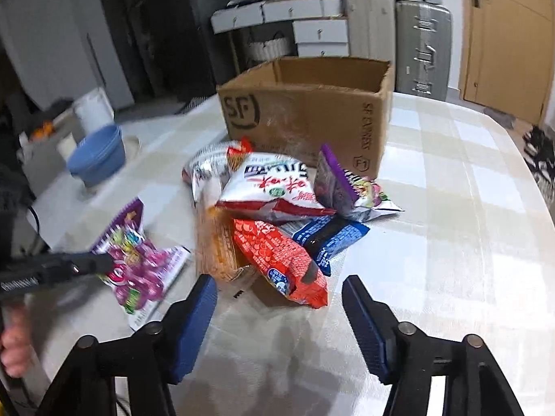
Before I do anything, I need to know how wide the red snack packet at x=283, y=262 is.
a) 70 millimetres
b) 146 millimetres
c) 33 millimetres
c) 33 millimetres
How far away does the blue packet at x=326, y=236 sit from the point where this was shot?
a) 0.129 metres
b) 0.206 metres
b) 0.206 metres
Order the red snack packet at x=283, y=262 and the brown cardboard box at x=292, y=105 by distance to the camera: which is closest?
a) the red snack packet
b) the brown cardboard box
a) the red snack packet
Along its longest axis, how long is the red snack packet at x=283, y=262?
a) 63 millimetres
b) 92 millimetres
b) 92 millimetres
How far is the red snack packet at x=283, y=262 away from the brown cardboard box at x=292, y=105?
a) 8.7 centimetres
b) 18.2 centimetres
b) 18.2 centimetres
